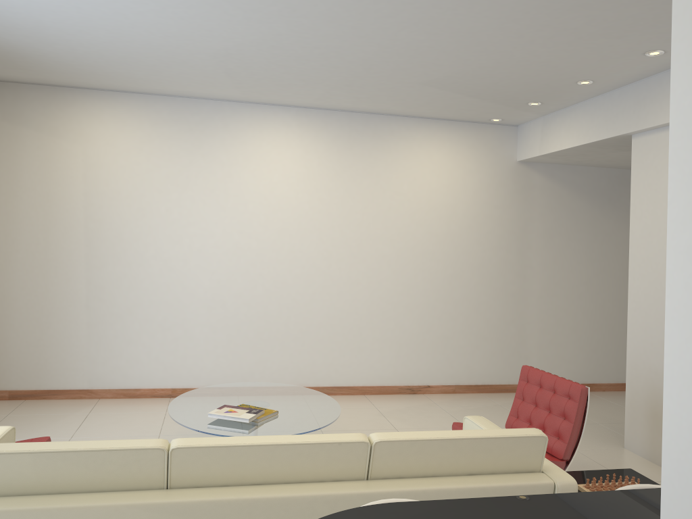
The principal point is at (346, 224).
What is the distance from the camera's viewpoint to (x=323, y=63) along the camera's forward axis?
501cm

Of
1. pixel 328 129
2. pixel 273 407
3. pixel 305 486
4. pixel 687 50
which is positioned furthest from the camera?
pixel 328 129

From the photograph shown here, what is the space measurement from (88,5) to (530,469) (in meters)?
3.78

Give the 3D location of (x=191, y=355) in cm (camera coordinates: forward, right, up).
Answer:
(635, -164, -139)

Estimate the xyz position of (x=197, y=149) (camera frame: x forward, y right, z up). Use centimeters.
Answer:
(641, -159, 80)

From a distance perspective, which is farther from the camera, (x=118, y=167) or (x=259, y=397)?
(x=118, y=167)

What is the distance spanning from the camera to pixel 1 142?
6005mm

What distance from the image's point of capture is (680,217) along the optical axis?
41cm

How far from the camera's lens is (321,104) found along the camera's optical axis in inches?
256

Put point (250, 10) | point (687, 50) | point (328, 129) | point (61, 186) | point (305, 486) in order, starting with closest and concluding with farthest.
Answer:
point (687, 50), point (305, 486), point (250, 10), point (61, 186), point (328, 129)

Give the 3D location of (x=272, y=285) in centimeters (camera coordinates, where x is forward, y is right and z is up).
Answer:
(655, -80, -67)

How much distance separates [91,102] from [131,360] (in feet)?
8.89

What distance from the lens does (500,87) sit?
5543mm

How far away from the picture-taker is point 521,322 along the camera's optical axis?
7.16m

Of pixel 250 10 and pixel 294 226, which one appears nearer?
pixel 250 10

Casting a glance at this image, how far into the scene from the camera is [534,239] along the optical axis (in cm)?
722

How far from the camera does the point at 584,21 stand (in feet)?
12.7

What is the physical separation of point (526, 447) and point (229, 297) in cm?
440

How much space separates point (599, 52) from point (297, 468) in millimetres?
3715

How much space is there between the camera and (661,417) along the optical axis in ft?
15.8

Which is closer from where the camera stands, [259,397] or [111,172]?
[259,397]

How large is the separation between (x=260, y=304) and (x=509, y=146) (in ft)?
11.4

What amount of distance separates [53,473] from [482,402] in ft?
17.2
